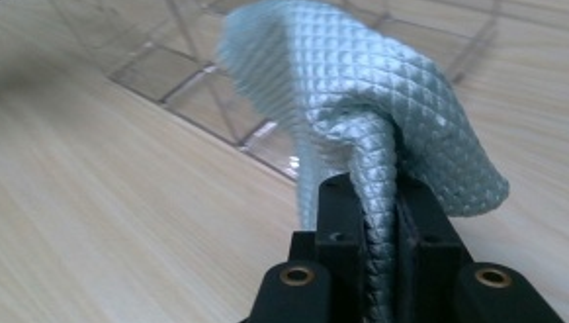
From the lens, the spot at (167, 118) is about 288 millimetres away.
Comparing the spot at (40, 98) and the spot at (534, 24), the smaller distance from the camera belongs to the spot at (534, 24).
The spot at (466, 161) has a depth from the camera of 94 millimetres.
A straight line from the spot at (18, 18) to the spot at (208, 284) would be 420 millimetres long.
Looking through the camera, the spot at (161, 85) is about 316 millimetres away.
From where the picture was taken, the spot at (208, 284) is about 195 millimetres away.
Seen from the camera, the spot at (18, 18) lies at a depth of 474 millimetres.
